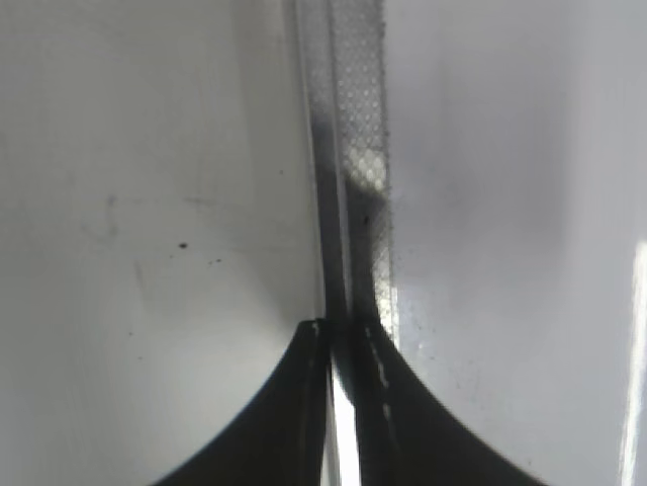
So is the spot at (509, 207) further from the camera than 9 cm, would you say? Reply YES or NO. YES
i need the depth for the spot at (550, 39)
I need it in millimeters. 110 mm
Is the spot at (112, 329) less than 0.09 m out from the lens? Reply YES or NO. NO
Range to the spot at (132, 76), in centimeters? 10.7 cm
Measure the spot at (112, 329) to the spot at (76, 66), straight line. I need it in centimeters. 6.1 cm
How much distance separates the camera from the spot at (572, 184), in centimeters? 12.2 cm
